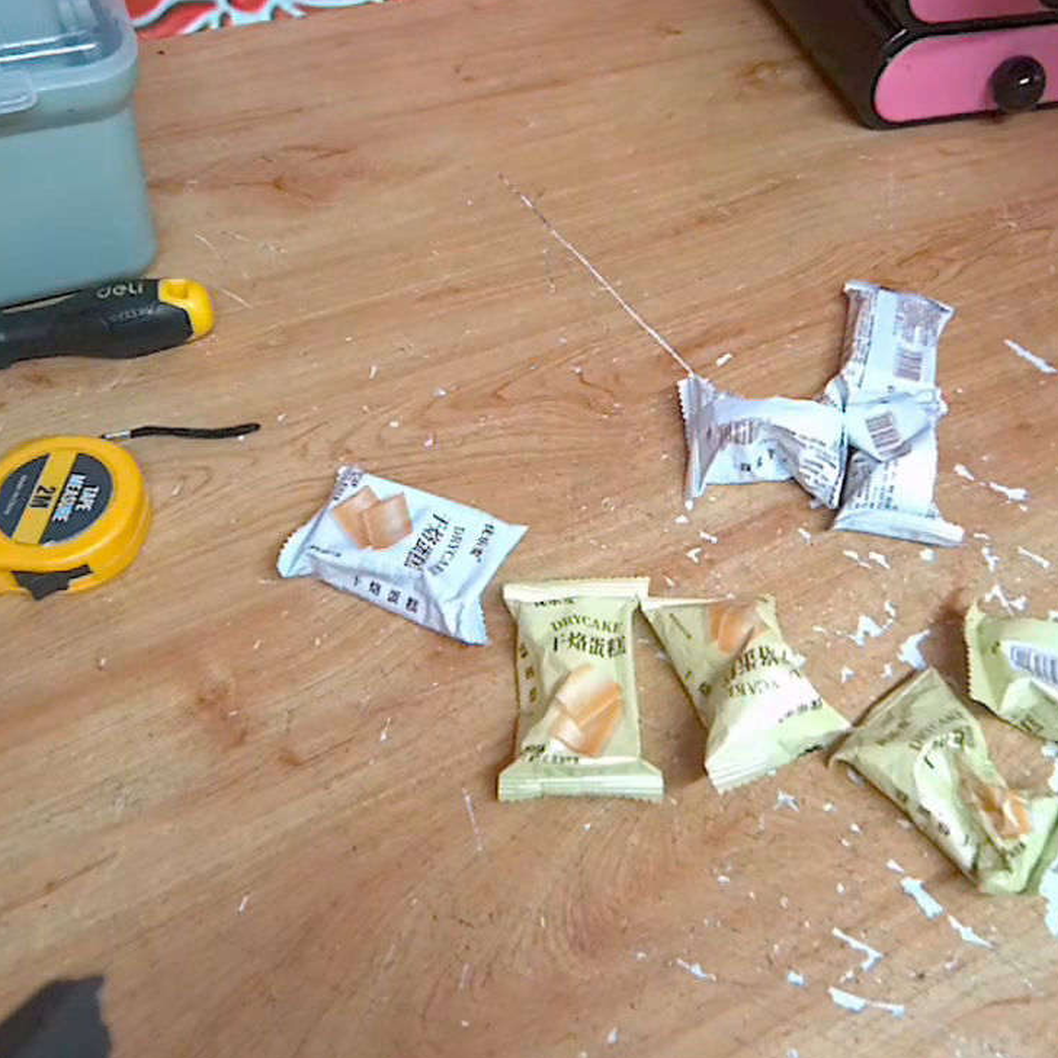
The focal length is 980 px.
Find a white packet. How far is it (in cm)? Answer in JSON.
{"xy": [407, 548], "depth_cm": 36.5}
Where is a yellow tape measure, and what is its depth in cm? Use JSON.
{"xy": [58, 523], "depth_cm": 35.4}
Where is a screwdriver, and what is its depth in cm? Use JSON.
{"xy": [125, 318], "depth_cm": 41.7}
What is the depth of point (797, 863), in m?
0.32
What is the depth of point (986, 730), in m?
0.36
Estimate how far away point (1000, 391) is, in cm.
46.7
